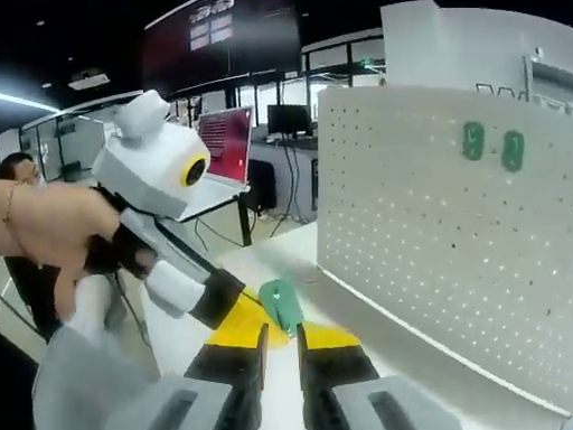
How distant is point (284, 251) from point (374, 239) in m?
0.276

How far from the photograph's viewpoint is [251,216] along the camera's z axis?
8.573 ft

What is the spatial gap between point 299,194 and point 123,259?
2.418 m

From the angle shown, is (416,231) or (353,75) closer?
(416,231)

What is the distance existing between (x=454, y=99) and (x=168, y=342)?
0.547 metres

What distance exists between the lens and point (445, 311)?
275 mm

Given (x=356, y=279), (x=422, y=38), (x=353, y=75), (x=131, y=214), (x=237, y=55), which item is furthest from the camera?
(x=353, y=75)

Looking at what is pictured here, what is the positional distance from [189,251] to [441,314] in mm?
353

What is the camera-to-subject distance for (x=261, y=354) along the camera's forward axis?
0.248ft

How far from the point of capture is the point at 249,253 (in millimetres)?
594

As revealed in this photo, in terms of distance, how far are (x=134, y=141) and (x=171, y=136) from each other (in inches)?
1.00

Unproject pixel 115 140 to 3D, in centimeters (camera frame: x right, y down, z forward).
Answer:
(-11.0, -4.8, 11.9)

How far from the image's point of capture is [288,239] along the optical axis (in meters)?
0.655

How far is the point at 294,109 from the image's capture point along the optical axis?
2685 millimetres

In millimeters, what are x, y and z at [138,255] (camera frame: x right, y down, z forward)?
(-82, 23, 111)

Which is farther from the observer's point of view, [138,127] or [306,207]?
[306,207]

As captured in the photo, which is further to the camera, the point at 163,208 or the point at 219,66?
the point at 219,66

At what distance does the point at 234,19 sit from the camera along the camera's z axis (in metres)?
0.471

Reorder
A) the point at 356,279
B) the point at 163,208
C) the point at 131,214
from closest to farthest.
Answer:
the point at 131,214
the point at 163,208
the point at 356,279

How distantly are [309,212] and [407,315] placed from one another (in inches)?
85.63

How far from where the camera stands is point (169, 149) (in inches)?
5.20

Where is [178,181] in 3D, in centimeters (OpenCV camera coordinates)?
(-7.2, -2.2, 14.6)

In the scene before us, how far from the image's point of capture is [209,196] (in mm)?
671
